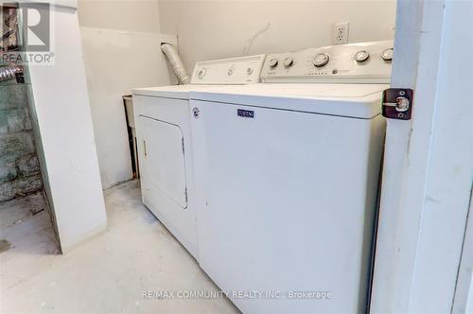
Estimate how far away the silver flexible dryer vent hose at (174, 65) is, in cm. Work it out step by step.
Endpoints: (165, 42), (185, 84)
True size: about 43.3 cm
Apparent size = sqrt((185 - 165)^2 + (84 - 42)^2) = 47 px
Focal length: about 280 px
Distance from the camera = focal length * true size / apparent size = 280 * 43.3 / 47 = 258.0 cm
